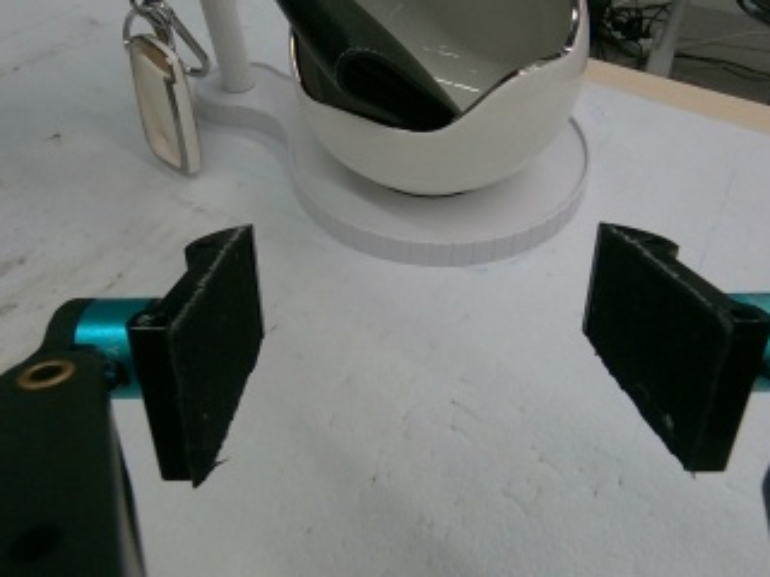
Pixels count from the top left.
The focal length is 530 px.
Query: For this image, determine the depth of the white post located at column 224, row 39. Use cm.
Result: around 31.3 cm
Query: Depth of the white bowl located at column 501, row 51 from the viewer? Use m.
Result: around 0.283 m
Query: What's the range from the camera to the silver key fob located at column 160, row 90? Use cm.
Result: around 26.7 cm
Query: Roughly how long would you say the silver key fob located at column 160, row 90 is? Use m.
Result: around 0.067 m
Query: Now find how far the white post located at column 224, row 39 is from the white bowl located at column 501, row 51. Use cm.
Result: around 16.3 cm
